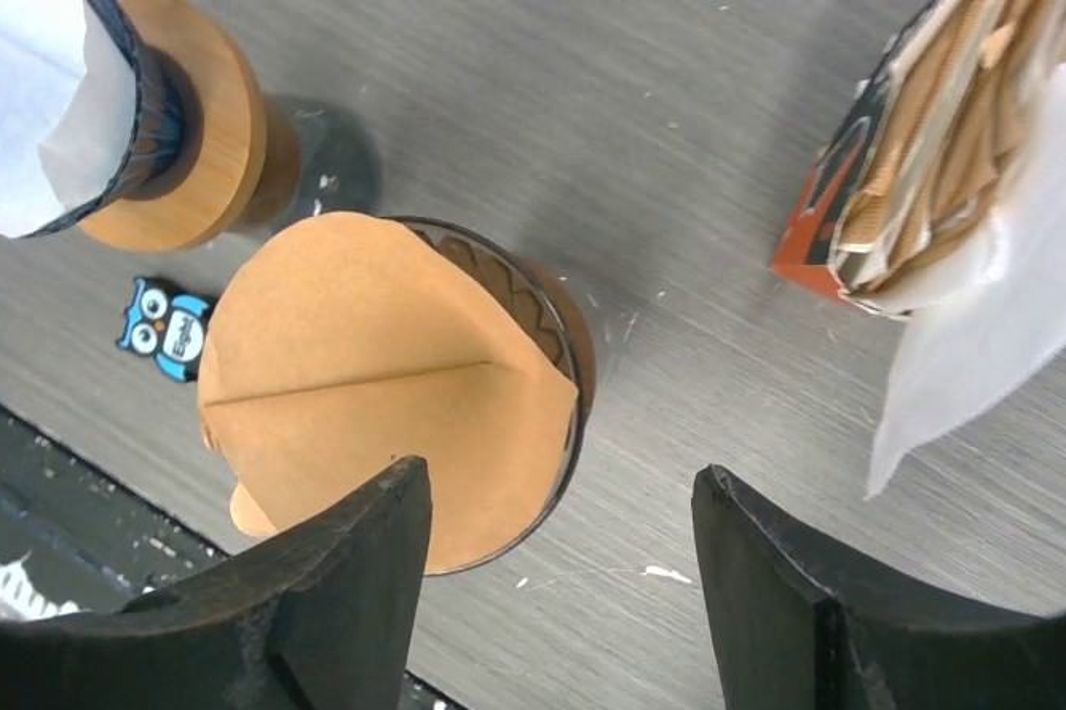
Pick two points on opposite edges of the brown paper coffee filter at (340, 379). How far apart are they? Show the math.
Physical size ≈ 10.5 cm
Opposite edges: (207, 348), (567, 433)
Apparent size = √((567 − 207)² + (433 − 348)²) = 370 px
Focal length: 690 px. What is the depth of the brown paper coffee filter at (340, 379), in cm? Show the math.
Distance = focal length × physical size / apparent size = 690 × 10.5 / 370 = 19.6 cm
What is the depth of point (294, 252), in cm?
18.7
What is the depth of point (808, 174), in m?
0.369
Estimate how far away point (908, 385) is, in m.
0.229
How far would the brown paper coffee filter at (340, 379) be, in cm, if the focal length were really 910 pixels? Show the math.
Distance = focal length × physical size / apparent size = 910 × 10.5 / 370 = 25.8 cm
